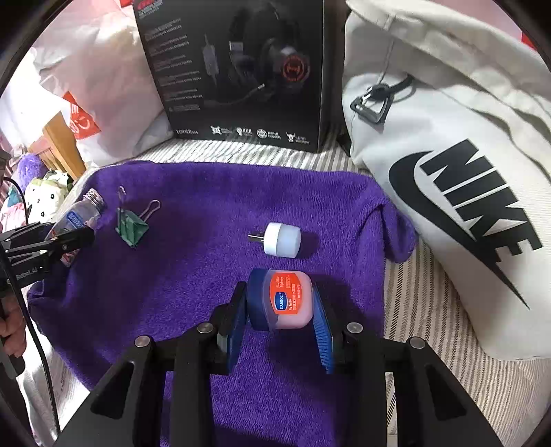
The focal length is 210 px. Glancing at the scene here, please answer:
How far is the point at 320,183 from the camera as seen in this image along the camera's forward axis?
15.0 cm

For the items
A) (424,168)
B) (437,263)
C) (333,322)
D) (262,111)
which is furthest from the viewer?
(262,111)

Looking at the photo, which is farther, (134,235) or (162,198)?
(162,198)

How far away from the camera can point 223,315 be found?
83mm

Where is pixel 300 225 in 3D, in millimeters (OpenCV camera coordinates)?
(15, -7, 162)

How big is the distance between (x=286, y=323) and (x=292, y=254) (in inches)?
1.98

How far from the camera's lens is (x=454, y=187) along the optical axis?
97 mm

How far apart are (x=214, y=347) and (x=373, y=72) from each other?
0.219 m

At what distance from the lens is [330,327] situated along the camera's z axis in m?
0.076

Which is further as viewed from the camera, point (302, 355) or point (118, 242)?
point (118, 242)

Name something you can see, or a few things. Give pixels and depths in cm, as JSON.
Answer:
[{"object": "balm jar", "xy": [287, 299], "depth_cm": 10.2}]

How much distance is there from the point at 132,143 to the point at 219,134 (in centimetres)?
14.0

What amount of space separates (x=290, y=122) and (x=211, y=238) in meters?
0.142

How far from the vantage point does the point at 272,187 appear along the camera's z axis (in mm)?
161

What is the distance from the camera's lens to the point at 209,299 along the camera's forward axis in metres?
0.139

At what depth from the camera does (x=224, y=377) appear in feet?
0.360

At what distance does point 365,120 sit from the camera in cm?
15.0

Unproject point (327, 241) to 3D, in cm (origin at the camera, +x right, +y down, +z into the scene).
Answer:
(3.5, 0.6, 15.4)
